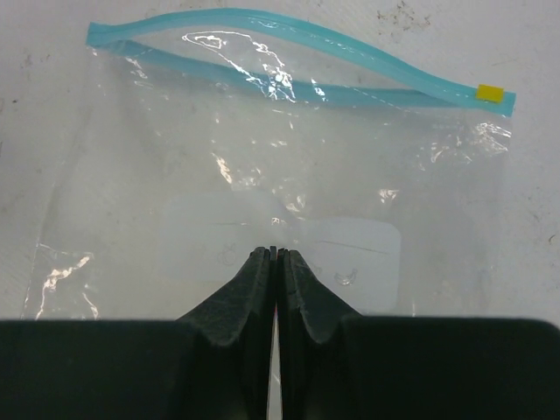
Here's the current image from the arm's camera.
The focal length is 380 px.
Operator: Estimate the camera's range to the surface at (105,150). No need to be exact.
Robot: approx. 261 mm
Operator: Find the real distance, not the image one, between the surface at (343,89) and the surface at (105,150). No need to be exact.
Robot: approx. 170 mm
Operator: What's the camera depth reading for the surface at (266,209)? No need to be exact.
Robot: approx. 263 mm
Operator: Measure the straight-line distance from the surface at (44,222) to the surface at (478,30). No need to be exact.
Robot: approx. 333 mm
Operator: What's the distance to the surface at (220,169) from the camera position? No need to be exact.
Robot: approx. 264 mm
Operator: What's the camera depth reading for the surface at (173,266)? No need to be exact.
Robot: approx. 259 mm
